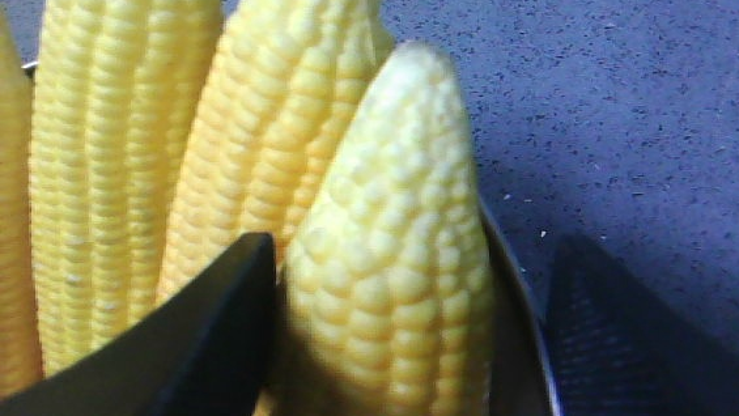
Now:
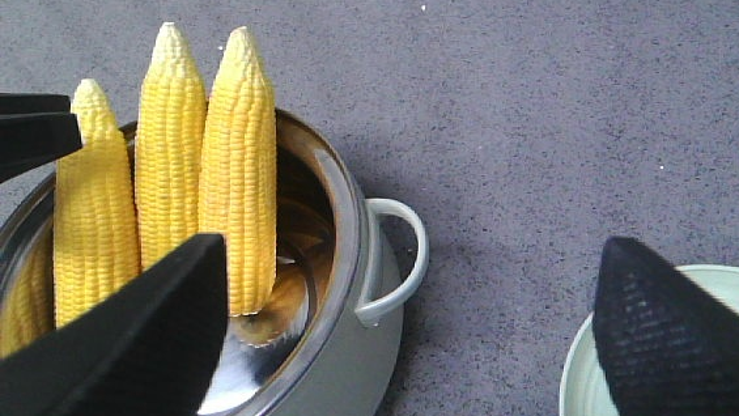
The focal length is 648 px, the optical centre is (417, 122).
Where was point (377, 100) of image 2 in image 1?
[610, 56]
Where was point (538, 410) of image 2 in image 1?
out of view
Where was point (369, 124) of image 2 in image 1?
[585, 105]
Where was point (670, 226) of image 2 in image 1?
out of view
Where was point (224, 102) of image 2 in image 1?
[239, 101]
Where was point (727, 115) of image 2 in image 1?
out of view
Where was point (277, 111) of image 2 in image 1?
hidden
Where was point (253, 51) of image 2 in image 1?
out of view
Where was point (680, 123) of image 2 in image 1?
out of view
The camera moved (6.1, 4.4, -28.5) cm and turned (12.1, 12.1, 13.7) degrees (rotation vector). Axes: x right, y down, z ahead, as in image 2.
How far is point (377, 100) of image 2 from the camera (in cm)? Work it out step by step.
Match in image 1: (610, 56)
Lens distortion: small
Without the rotation = (610, 56) rotated by (-12.1, -12.1, -13.7) degrees = (464, 166)
Shift in x = 464 - 377 = 87 px
Pixels from centre = 464 - 417 = 47 px
Depth = (focal length * move right - pixels from centre * move ahead) / shift = (648 * 6.1 - 47 * (-28.5)) / 87 = (3952.8 - (-1339.5)) / 87 = 5292.3 / 87 = 60.8 cm
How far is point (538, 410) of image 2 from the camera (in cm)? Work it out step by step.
Match in image 1: out of view, so can't triangulate
Depth by eye ~ 41.6 cm
